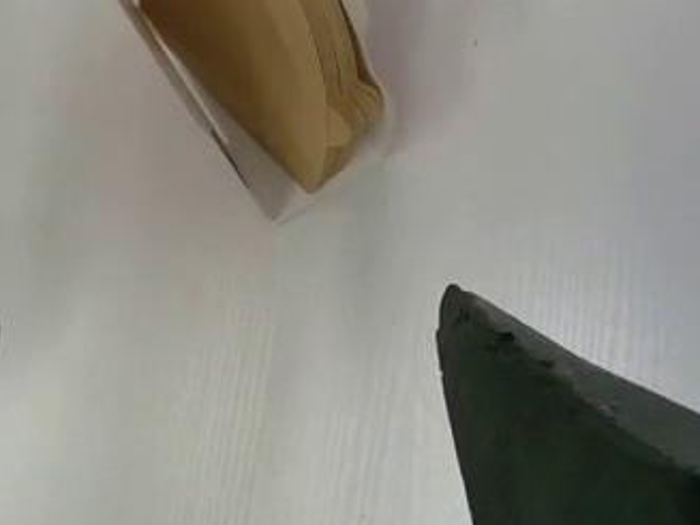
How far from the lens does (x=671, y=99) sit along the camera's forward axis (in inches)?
13.64

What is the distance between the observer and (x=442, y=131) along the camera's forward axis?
35.2 cm

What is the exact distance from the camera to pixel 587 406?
10.0 cm

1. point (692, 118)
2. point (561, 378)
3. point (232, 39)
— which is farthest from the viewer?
point (692, 118)

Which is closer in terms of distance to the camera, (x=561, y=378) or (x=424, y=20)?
(x=561, y=378)

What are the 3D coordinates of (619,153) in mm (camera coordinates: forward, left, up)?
(348, -106, 44)

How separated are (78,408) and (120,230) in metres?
0.081

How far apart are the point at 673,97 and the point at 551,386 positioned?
27.4 centimetres

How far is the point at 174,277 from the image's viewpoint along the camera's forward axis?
0.361m

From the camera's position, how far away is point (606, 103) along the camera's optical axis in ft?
1.141

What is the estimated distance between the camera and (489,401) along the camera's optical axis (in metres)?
0.128

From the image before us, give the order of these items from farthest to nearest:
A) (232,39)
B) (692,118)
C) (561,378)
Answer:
1. (692,118)
2. (232,39)
3. (561,378)

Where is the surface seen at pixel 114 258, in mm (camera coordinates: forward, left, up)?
(363, 104, 2)

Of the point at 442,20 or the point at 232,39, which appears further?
the point at 442,20

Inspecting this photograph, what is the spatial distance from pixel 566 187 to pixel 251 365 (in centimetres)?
14.9

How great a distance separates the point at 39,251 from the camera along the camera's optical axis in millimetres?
365

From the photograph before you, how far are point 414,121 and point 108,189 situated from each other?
0.137 meters

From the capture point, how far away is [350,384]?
0.357 metres

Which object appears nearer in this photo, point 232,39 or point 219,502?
point 232,39

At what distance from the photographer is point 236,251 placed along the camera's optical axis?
35.9 centimetres

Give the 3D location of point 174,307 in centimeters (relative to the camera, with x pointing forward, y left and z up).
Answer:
(36.2, 7.7, -1.9)

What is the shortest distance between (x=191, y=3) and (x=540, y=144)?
151mm

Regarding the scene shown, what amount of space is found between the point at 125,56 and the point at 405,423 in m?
0.199
